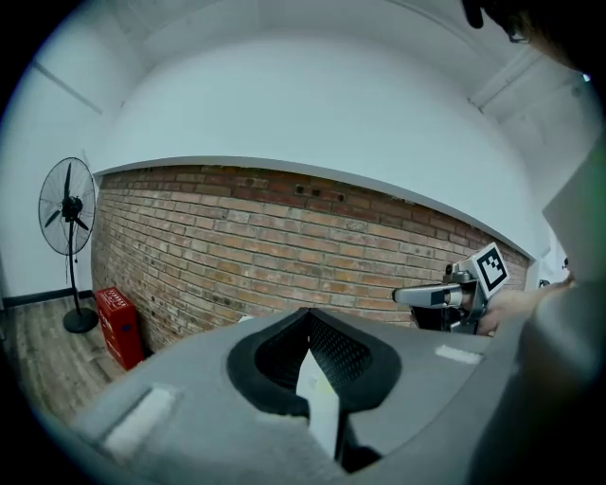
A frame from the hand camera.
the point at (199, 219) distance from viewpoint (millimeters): 631
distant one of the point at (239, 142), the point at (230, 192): point at (230, 192)
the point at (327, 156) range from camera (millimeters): 494
